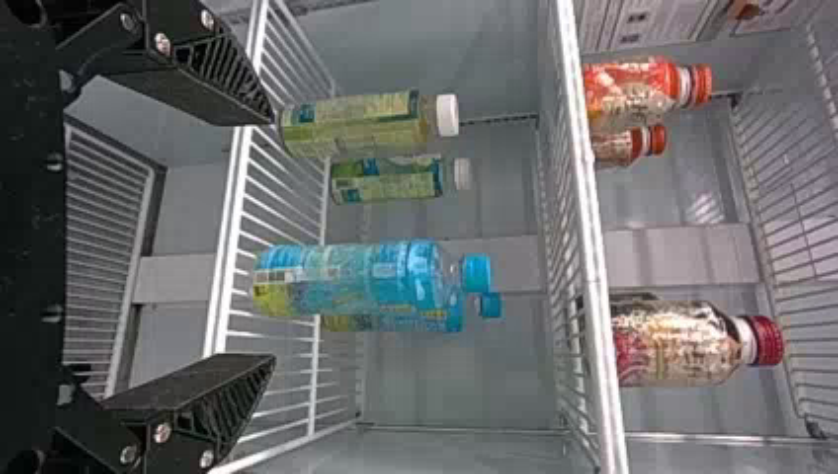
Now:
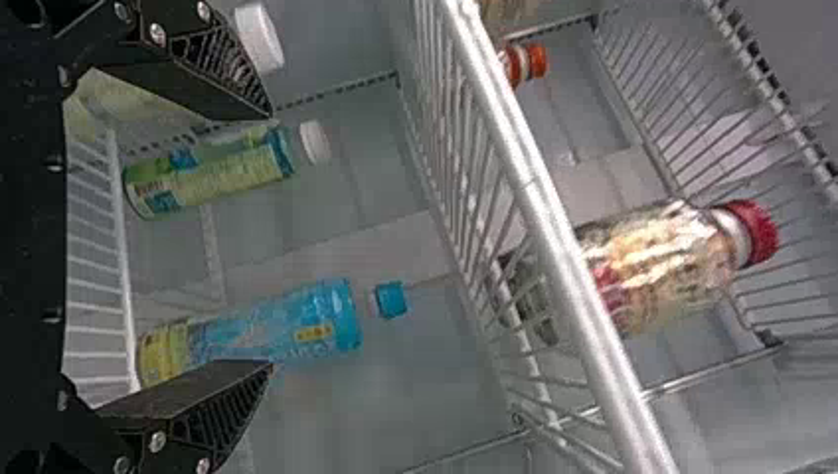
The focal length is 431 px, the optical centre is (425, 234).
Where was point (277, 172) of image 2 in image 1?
[431, 192]
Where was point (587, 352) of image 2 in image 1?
[598, 391]
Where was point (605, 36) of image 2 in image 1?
[743, 115]
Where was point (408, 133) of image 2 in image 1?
[535, 167]
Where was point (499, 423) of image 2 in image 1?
[547, 418]
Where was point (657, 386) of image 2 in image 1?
[688, 434]
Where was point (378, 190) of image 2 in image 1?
[499, 208]
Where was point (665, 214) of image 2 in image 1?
[694, 314]
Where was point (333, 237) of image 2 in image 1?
[454, 238]
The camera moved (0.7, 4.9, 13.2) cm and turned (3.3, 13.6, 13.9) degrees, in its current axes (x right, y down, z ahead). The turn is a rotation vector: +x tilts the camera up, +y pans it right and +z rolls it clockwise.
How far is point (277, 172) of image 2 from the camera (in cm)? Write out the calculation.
Match in image 1: (431, 192)
Lens distortion: small
With the camera's turn undone = (431, 192) rotated by (-3.3, -13.6, -13.9) degrees = (321, 228)
Parallax in y = 228 - 172 = 56 px
Pixels from centre = 228 - 234 = -6 px
Depth = (focal length × move down - pixels from centre × move ahead) / parallax = (431 × 4.9 - (-6) × 13.2) / 56 = (2111.9 - (-79.2)) / 56 = 2191.1 / 56 = 39.1 cm
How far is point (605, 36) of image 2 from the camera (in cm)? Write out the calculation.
Match in image 1: (743, 115)
Lens distortion: small
With the camera's turn undone = (743, 115) rotated by (-3.3, -13.6, -13.9) degrees = (575, 102)
Parallax in y = 102 - 36 = 66 px
Pixels from centre = 102 - 234 = -132 px
Depth = (focal length × move down - pixels from centre × move ahead) / parallax = (431 × 4.9 - (-132) × 13.2) / 66 = (2111.9 - (-1742.4)) / 66 = 3854.3 / 66 = 58.4 cm
